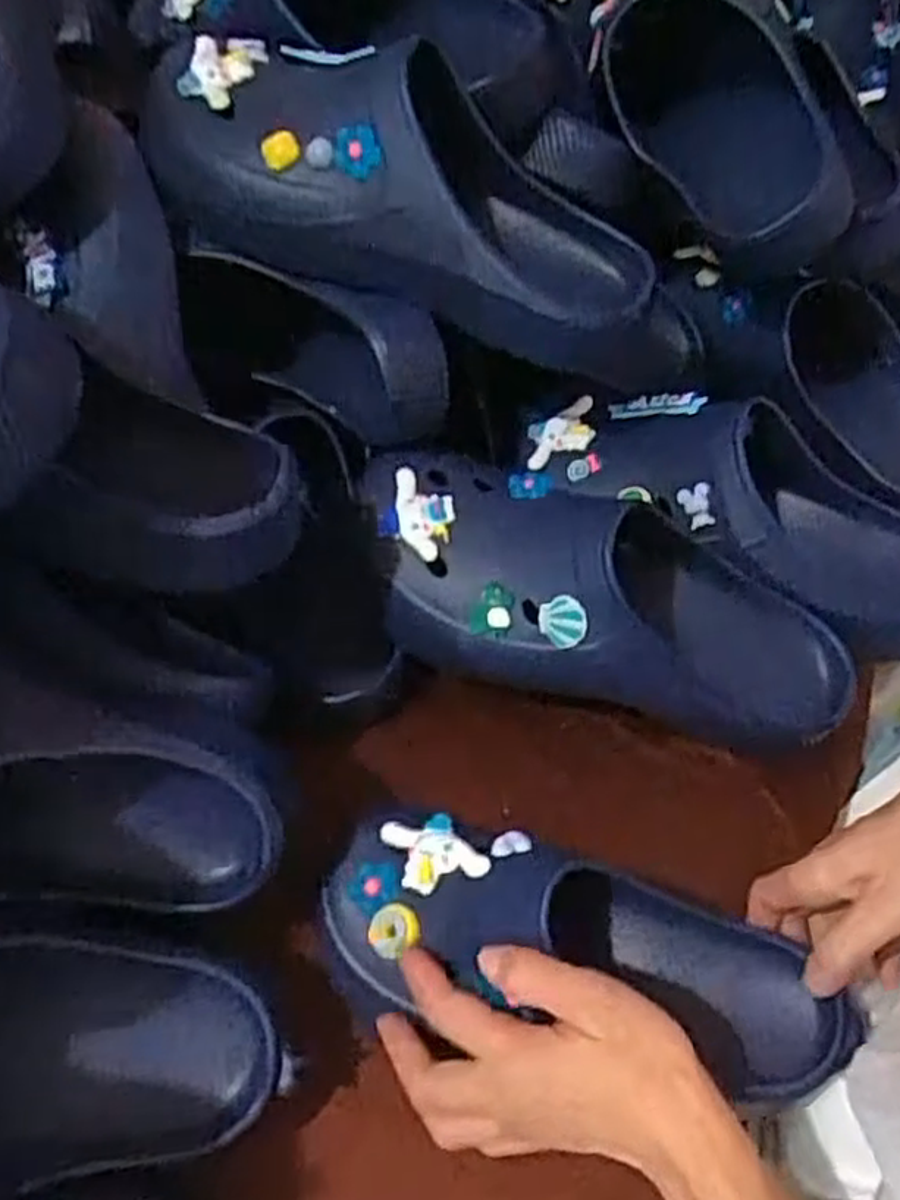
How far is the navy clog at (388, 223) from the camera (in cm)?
52.6
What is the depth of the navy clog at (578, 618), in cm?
55.2
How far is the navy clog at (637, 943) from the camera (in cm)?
46.3
